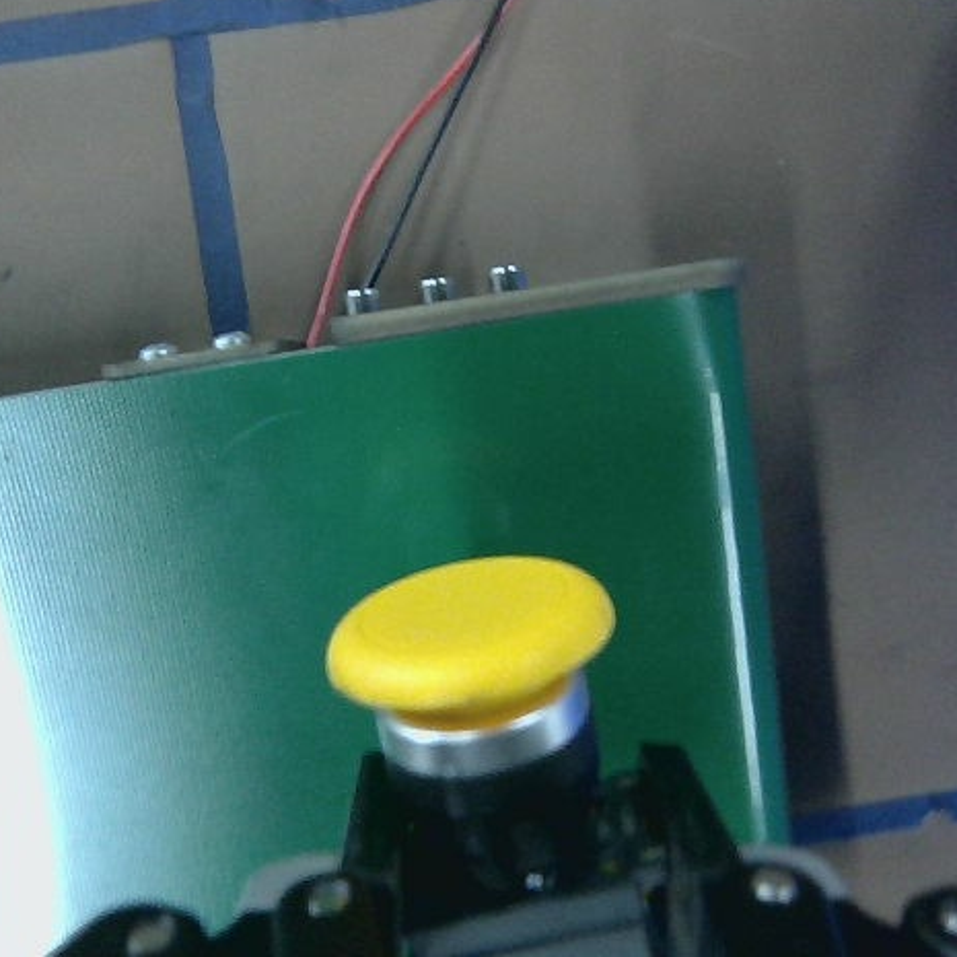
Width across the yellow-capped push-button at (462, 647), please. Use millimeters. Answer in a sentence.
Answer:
To fit around the yellow-capped push-button at (462, 647), the fingers should spread 46 mm.
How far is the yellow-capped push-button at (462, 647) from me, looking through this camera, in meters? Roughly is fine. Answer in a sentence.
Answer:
The yellow-capped push-button at (462, 647) lies at roughly 0.15 m from the camera.
